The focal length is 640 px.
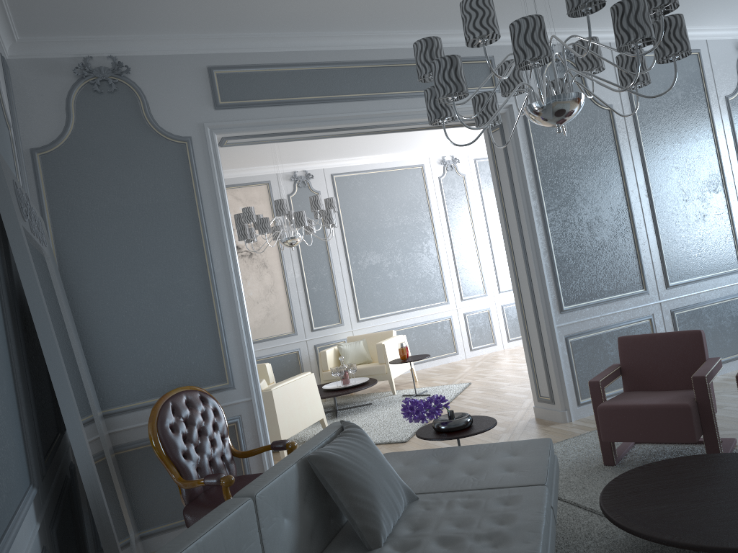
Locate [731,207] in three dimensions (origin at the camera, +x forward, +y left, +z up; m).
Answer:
(5.17, -2.94, 0.47)

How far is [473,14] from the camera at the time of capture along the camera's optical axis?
211 cm

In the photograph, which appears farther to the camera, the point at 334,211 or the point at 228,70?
the point at 334,211

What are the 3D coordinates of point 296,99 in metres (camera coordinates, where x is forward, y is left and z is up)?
(3.86, 0.44, 1.00)

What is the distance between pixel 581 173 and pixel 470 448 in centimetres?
255

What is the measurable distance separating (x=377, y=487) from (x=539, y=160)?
305 centimetres

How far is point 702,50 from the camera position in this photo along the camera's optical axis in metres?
5.21

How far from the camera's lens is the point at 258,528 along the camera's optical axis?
173cm

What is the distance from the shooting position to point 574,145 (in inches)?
182

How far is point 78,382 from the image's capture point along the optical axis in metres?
2.62

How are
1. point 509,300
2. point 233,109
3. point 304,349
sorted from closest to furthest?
point 233,109, point 304,349, point 509,300

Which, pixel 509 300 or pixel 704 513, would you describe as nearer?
pixel 704 513

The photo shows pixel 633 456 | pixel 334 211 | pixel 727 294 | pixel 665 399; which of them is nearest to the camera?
pixel 665 399

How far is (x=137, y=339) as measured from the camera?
3.42m

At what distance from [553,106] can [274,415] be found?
124 inches

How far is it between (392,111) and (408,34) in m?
0.53

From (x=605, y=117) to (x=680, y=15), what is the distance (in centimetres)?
260

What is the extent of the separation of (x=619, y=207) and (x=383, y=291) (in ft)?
12.1

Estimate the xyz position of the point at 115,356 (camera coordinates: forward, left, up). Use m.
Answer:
(3.37, 1.34, -0.48)

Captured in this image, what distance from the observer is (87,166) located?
3.41 m

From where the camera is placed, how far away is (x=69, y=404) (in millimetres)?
1923

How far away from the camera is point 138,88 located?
11.6 ft

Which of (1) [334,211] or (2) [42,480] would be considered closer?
(2) [42,480]
